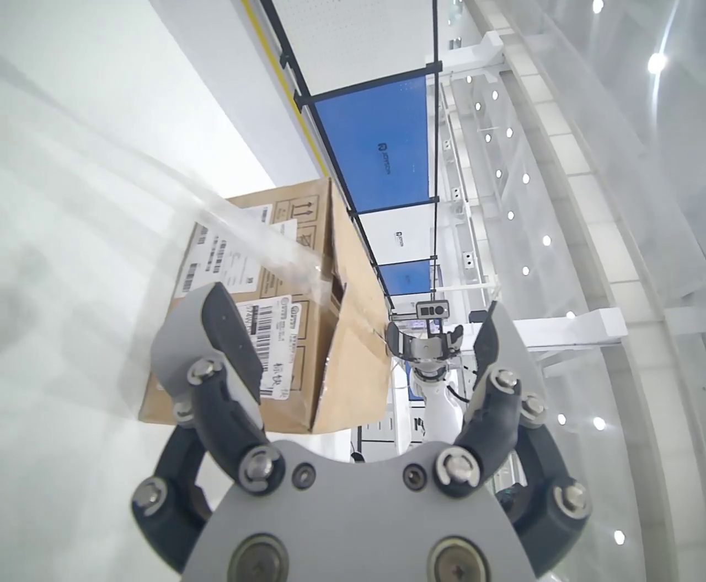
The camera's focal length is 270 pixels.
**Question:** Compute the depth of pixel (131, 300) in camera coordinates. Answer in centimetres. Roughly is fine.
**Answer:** 23 centimetres.

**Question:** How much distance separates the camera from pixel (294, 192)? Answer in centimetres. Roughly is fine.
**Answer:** 27 centimetres.

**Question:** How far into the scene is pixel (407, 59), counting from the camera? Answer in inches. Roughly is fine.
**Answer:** 75 inches.

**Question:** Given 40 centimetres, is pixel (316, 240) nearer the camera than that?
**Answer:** Yep.

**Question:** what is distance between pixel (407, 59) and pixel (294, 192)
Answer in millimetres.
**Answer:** 2364 millimetres.

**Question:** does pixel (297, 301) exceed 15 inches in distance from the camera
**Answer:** Nope.

